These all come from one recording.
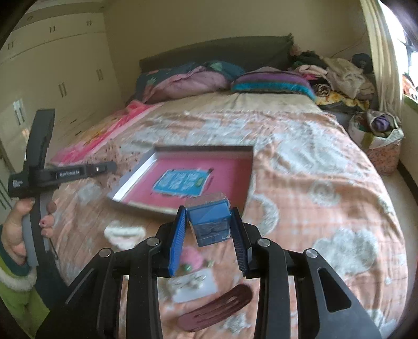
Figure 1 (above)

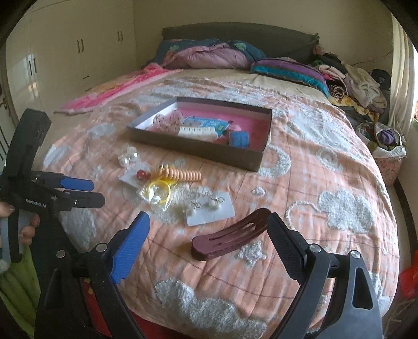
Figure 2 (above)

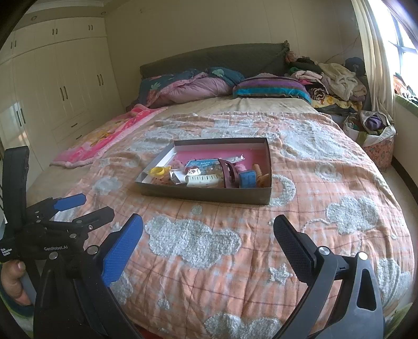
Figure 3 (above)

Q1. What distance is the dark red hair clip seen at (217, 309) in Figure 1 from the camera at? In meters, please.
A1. 0.149 m.

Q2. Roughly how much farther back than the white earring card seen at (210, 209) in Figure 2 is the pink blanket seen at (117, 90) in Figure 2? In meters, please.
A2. 0.528 m.

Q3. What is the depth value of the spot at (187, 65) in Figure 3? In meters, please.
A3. 1.907 m.

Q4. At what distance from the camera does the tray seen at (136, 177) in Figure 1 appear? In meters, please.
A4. 0.412 m.

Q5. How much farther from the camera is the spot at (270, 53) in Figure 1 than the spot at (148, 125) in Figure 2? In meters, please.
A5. 1.066 m.

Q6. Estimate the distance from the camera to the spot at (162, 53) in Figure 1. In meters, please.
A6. 1.840 m.

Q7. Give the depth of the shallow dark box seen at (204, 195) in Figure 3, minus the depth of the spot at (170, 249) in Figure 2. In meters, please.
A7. 0.130 m.

